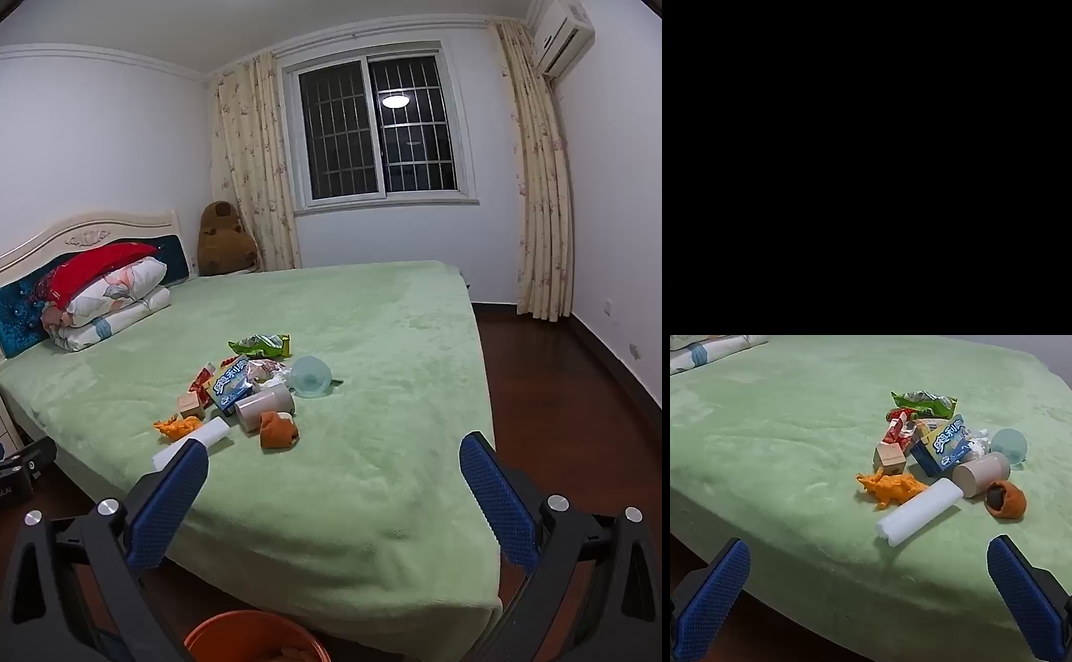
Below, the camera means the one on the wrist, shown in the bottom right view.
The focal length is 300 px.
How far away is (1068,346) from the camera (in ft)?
5.717

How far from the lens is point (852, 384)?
762 millimetres

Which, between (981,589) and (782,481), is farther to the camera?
(782,481)

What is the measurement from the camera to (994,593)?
0.289 metres

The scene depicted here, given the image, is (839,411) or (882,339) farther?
(882,339)

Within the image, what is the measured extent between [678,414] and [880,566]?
1.997 feet

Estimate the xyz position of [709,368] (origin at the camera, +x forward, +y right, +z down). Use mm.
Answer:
(962, -651, -500)

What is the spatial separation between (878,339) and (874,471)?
1271mm

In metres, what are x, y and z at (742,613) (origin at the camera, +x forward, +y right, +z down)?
(0.761, -0.370, 0.347)

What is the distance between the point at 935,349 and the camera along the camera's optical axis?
1.254m

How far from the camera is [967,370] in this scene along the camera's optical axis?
97.4 centimetres

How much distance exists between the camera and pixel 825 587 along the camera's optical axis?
38.7 centimetres

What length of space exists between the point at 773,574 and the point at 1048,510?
16.54 inches

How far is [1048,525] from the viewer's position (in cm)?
34.3

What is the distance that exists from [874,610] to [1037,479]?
31.9 cm

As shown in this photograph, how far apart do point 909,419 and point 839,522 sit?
311mm

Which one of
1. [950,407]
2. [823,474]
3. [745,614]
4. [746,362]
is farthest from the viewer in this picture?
[746,362]

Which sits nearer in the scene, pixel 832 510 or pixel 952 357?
pixel 832 510

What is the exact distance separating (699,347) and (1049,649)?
1394 mm

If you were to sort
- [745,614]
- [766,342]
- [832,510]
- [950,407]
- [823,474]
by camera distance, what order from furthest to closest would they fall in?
1. [766,342]
2. [745,614]
3. [950,407]
4. [823,474]
5. [832,510]

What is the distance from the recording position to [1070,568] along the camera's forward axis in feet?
0.948

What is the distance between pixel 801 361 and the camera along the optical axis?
99.5 cm

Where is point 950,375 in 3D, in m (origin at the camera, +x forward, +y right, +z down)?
(0.896, 0.266, -0.404)
